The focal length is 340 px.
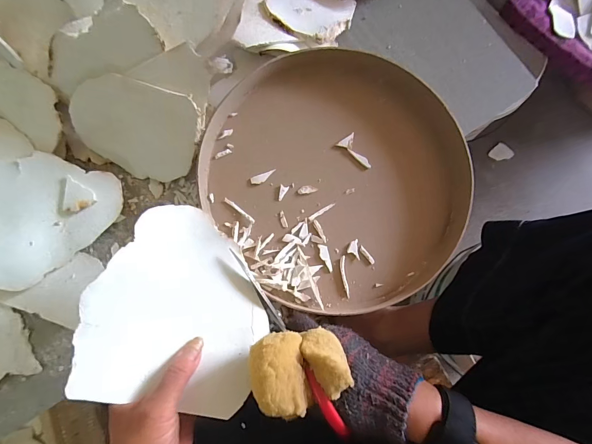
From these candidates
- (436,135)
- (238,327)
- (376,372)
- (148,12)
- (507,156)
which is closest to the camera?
(376,372)

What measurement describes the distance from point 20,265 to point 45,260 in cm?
2.3

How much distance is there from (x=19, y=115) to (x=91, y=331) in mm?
280

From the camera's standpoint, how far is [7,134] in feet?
1.280

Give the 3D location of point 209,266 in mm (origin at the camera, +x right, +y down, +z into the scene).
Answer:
(-80, 42, 316)

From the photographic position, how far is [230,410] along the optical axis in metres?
0.280

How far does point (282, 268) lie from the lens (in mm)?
379

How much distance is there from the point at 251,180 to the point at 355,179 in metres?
0.127

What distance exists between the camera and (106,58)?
1.173ft

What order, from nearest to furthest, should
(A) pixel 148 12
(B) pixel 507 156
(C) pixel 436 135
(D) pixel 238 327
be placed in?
(D) pixel 238 327 < (A) pixel 148 12 < (C) pixel 436 135 < (B) pixel 507 156

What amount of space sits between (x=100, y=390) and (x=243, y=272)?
14.3 cm

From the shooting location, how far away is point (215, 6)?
34.3 cm

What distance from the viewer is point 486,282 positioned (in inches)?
14.27

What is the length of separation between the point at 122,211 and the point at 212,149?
5.05 inches

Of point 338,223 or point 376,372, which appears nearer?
point 376,372

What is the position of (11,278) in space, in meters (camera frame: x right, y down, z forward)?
(-0.305, 0.061, 0.373)

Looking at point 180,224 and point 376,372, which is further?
point 180,224

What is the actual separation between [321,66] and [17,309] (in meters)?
0.446

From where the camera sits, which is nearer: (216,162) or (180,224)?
(180,224)

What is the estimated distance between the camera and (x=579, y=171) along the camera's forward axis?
3.182 feet

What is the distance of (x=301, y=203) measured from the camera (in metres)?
0.403

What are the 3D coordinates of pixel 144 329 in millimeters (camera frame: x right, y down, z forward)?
(-128, 91, 289)

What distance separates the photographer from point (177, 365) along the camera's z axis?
10.70 inches
